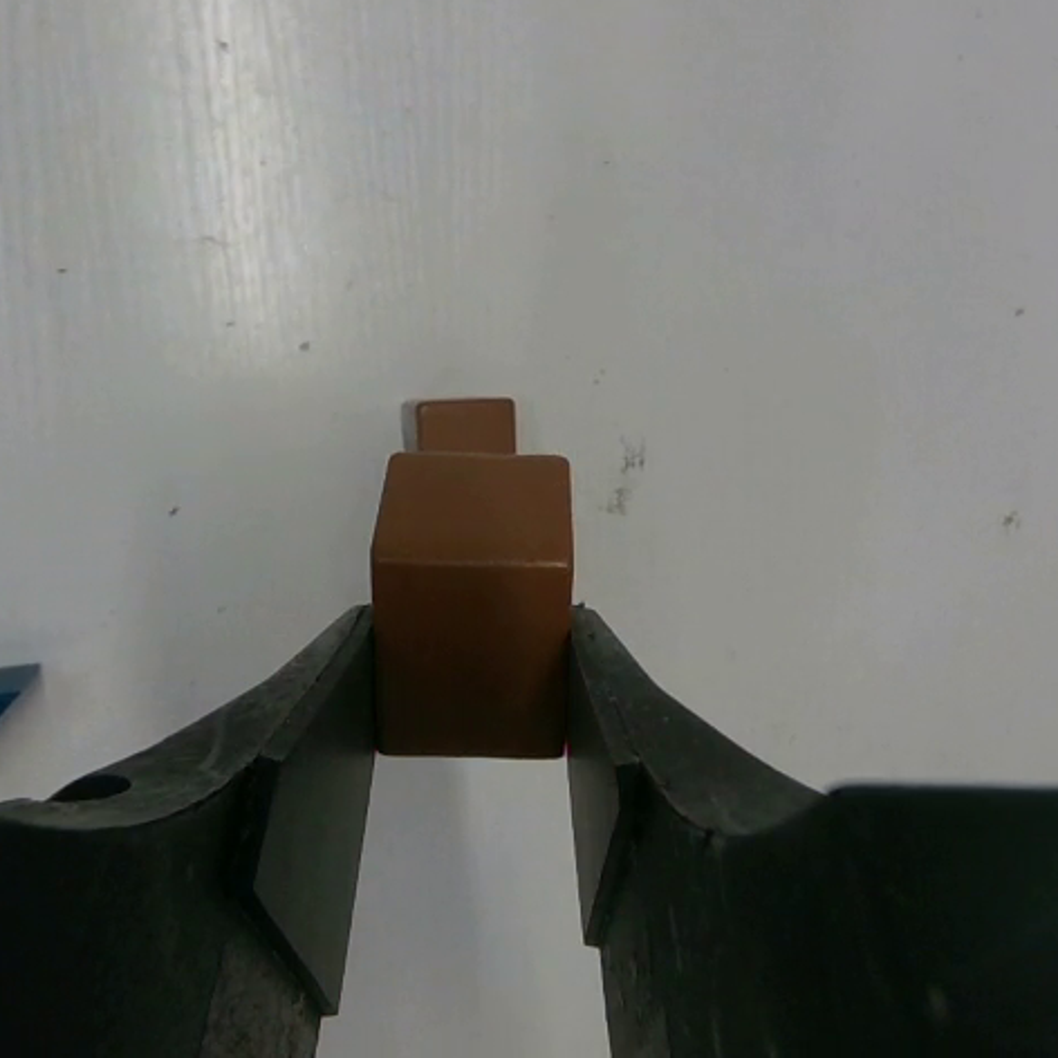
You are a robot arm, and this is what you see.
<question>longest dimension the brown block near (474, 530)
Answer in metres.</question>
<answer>0.047 meters</answer>
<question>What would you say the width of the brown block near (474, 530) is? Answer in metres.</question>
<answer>0.028 meters</answer>
